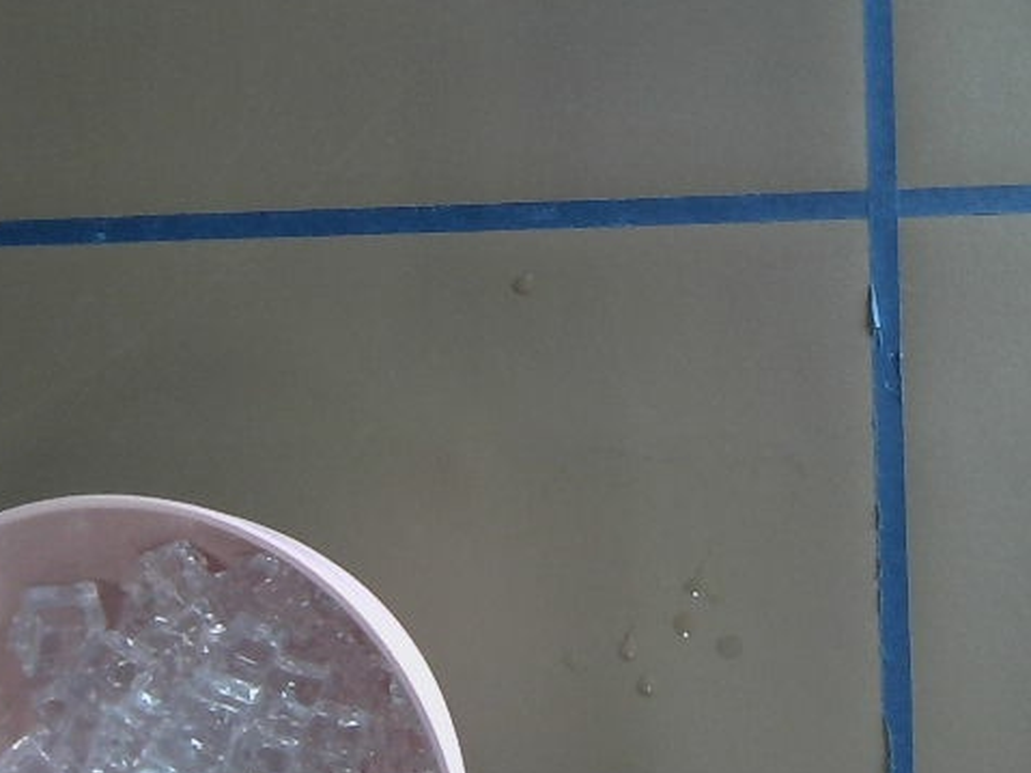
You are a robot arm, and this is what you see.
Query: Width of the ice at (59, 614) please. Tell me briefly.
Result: About 0.032 m, judging by the image.
